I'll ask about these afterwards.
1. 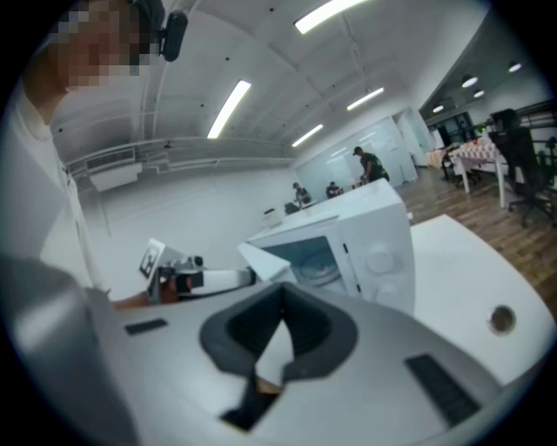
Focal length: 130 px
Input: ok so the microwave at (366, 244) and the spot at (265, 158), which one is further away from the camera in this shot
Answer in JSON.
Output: {"result": "spot at (265, 158)"}
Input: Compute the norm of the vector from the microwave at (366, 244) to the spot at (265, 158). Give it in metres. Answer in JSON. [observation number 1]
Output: {"result_m": 4.55}
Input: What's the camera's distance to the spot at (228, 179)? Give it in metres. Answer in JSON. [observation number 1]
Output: {"result_m": 3.54}
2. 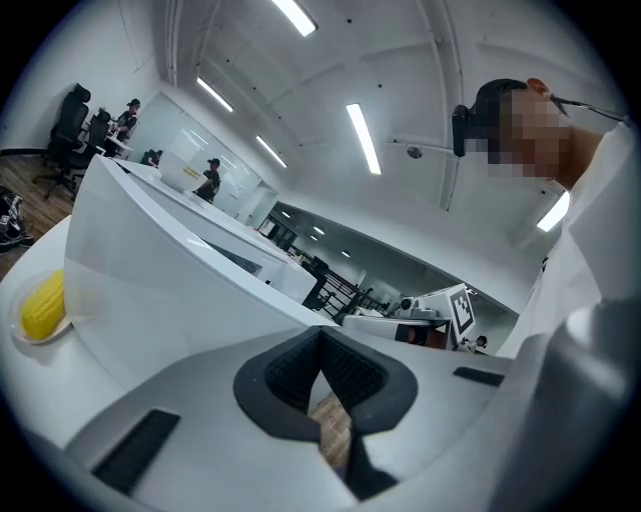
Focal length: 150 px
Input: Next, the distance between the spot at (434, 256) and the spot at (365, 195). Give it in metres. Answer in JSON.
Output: {"result_m": 2.15}
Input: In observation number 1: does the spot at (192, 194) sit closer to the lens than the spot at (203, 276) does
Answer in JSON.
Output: {"result": false}
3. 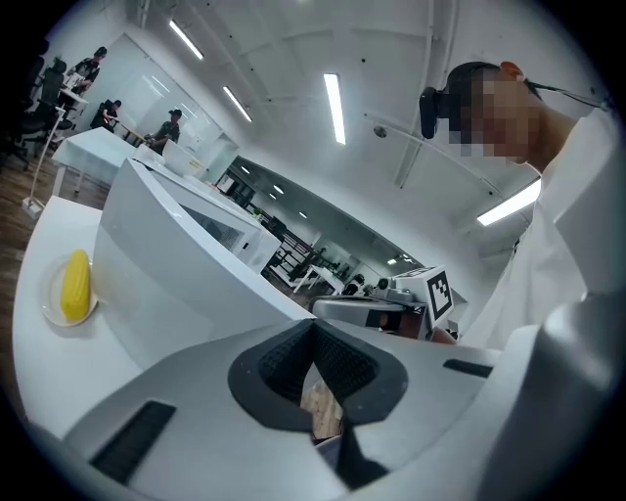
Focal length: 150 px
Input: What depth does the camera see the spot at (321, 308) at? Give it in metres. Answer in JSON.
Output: {"result_m": 0.15}
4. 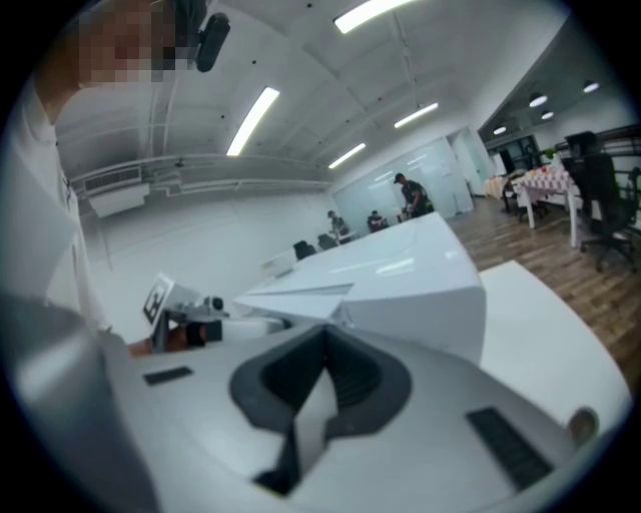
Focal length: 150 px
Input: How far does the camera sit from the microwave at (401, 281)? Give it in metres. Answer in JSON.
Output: {"result_m": 0.11}
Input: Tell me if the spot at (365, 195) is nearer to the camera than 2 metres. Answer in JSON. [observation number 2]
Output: {"result": false}
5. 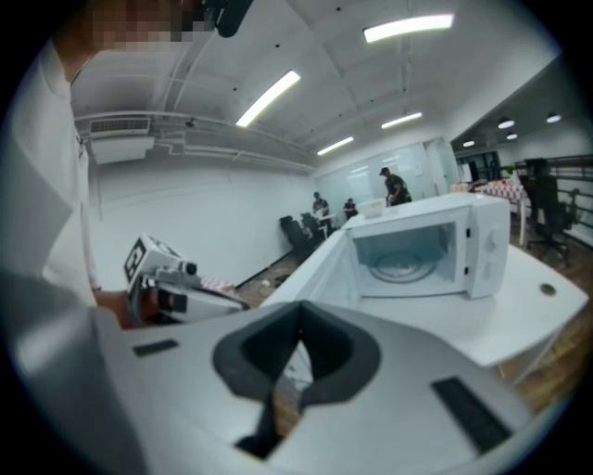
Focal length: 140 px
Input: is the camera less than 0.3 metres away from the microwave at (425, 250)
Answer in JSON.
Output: {"result": false}
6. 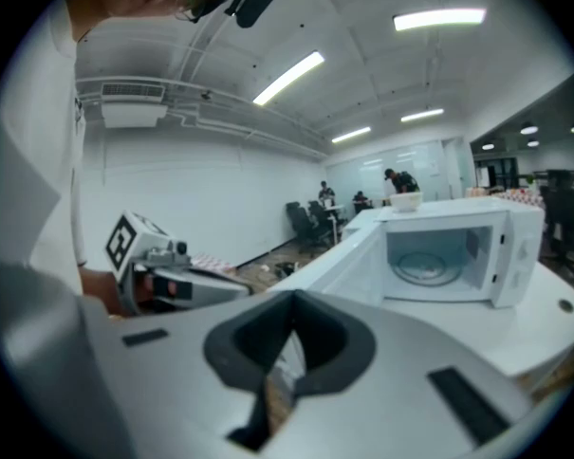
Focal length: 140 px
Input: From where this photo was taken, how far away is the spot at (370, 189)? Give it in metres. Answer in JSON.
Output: {"result_m": 4.48}
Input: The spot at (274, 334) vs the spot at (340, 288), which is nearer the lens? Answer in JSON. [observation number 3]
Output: {"result": "spot at (274, 334)"}
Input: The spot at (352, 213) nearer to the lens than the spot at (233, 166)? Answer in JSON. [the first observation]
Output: {"result": true}
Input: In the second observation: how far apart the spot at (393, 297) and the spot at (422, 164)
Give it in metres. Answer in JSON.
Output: {"result_m": 3.39}
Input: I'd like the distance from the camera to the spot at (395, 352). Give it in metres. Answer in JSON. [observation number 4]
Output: {"result_m": 0.06}
